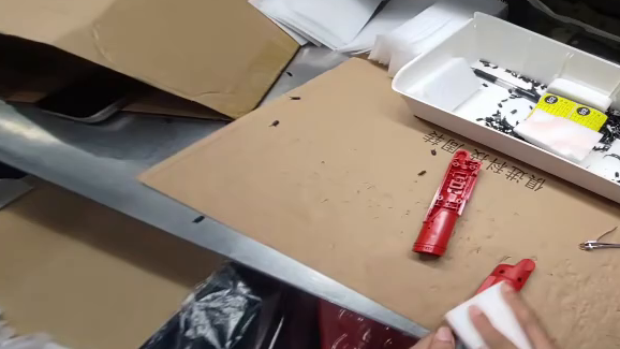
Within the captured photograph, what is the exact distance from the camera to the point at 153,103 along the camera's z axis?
1.886 feet

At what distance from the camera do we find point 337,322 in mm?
638

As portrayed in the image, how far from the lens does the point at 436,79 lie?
16.37 inches

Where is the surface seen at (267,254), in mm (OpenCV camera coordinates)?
(-35, 104, 429)

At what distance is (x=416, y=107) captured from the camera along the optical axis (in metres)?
0.459

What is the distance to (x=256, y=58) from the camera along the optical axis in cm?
55.5

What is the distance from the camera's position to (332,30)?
0.559 m

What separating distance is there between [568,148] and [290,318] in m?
0.468

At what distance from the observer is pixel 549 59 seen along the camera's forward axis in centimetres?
37.8

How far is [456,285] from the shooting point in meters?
0.341

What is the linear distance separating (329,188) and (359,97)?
0.547 ft

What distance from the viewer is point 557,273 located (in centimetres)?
30.6

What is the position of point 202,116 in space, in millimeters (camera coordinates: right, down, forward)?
(-112, -93, 554)

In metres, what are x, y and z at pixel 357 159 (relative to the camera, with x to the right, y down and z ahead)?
(0.047, -0.022, 0.455)

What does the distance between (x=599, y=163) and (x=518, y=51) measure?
0.233 meters
